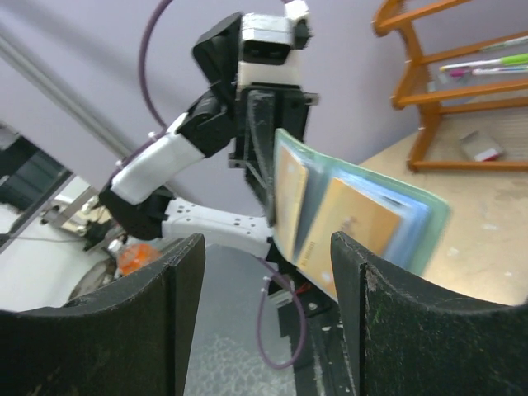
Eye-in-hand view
To be level with the tan credit card at 292,173, the gripper must still advance 9.6 cm.
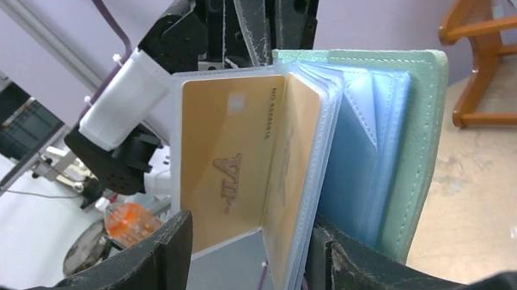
To be level with the tan credit card at 231,114, the gripper must still advance 2.7 cm.
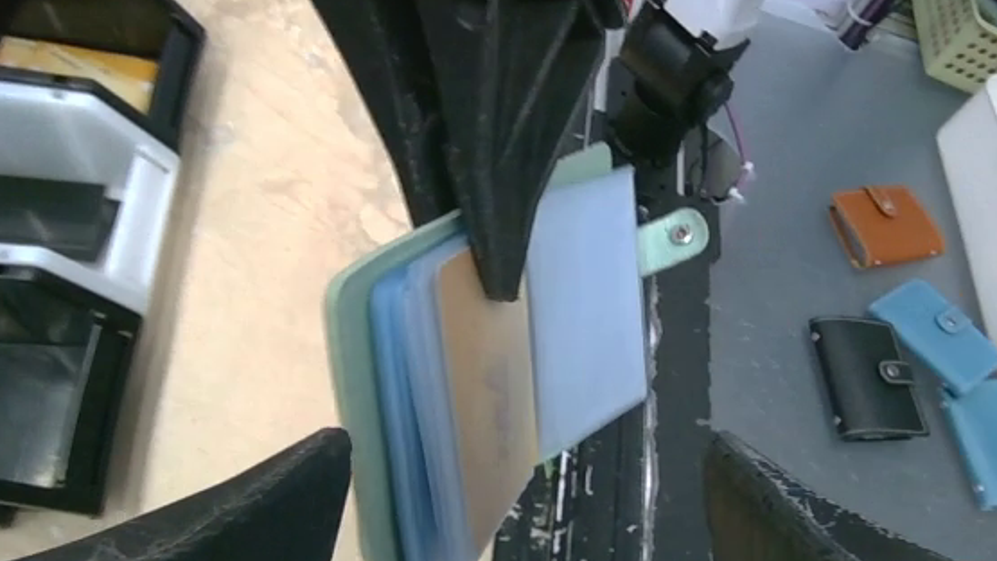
To be level with the tan credit card at 482,333, the gripper must still advance 4.6 cm.
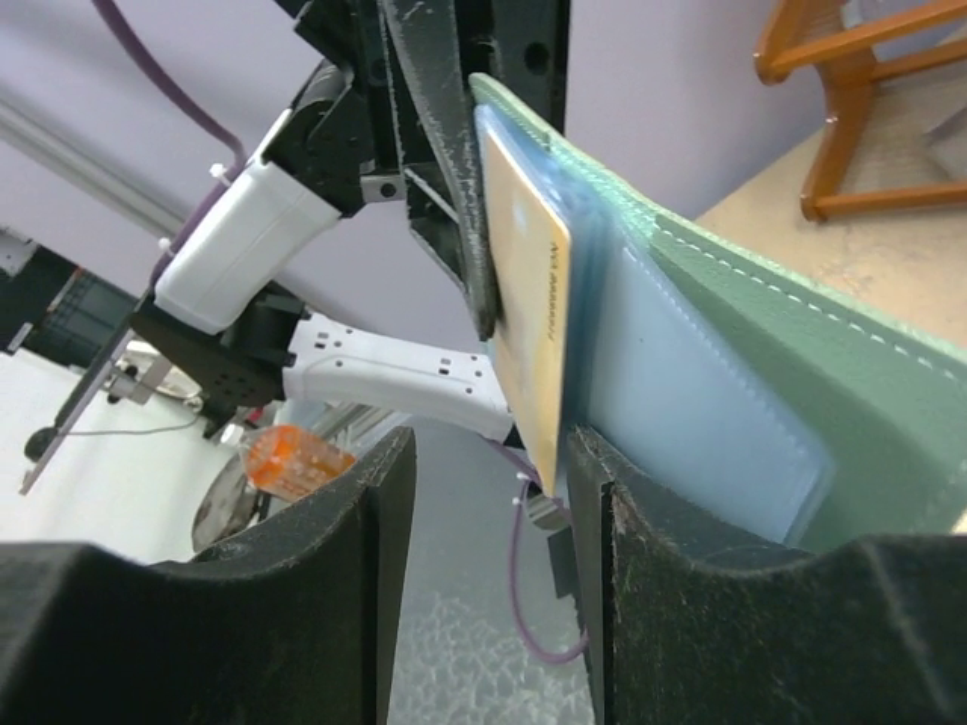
To be level with the tan credit card, the gripper must still advance 2.8 cm.
